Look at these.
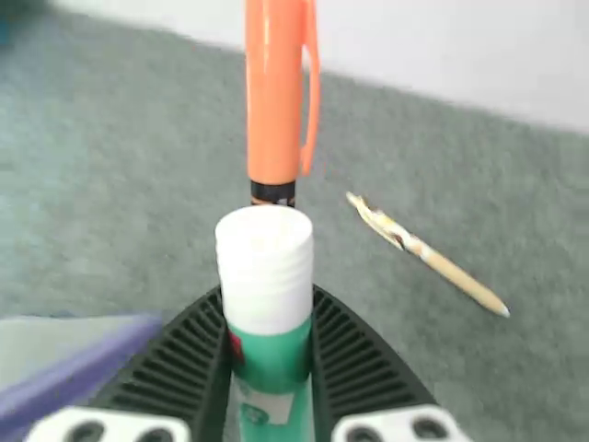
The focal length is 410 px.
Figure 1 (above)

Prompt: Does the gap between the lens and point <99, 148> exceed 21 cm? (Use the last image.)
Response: yes

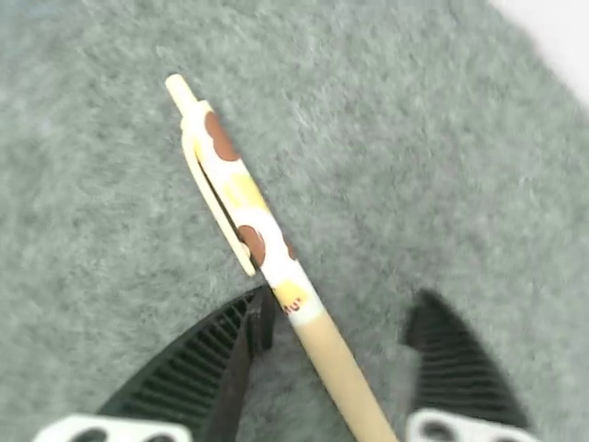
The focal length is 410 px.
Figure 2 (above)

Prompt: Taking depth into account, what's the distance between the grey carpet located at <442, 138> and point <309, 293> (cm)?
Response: Approximately 7.4 cm.

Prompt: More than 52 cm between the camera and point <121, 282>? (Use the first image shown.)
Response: no

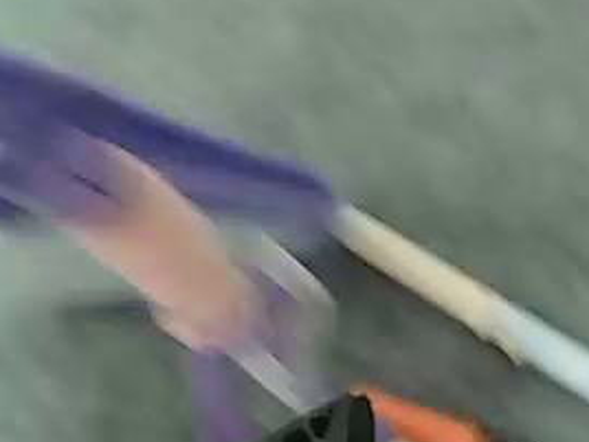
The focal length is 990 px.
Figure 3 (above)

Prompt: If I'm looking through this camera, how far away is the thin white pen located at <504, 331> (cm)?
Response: 29.3 cm or so.

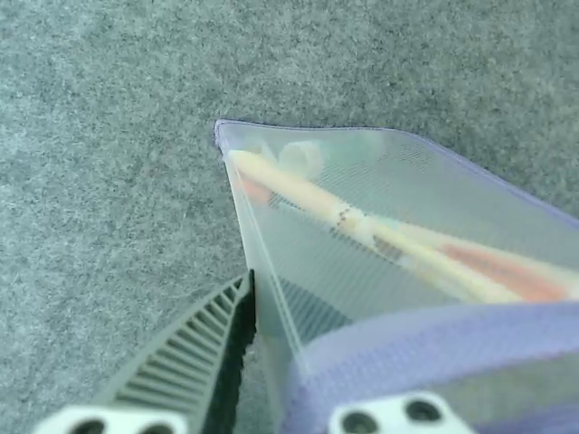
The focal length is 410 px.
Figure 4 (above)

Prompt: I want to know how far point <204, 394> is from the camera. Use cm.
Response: It's 8.1 cm away.

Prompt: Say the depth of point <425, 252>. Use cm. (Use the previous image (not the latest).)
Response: 31.9 cm.

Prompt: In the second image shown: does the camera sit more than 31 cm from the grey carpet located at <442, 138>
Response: no

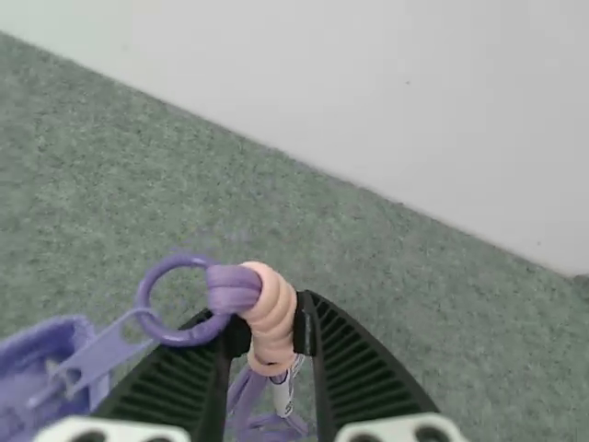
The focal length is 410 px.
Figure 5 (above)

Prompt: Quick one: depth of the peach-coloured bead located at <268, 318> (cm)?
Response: About 11.0 cm from the camera.

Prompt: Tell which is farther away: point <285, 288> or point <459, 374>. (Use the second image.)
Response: Probably point <285, 288>.

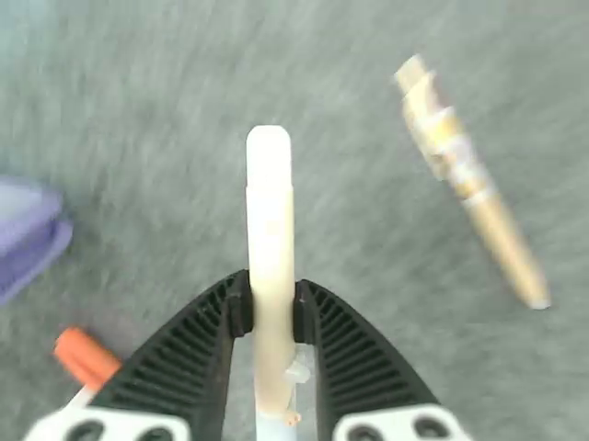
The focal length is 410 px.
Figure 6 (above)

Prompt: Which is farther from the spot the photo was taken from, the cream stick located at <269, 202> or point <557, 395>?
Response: Farther: point <557, 395>

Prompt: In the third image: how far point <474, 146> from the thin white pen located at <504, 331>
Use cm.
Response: About 7.2 cm, straight-line.

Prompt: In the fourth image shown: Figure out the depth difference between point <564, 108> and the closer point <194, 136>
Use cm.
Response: Around 4.7 cm, I think.

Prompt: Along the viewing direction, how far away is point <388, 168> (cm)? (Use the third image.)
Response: I'd estimate 33.8 cm.

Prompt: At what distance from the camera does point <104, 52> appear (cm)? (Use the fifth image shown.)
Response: 38.6 cm from the camera.

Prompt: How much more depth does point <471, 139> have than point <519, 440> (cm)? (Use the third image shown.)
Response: Point <471, 139> sits 5.5 cm further back.

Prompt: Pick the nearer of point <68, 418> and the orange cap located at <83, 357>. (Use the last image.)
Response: Point <68, 418>, by the look of it.

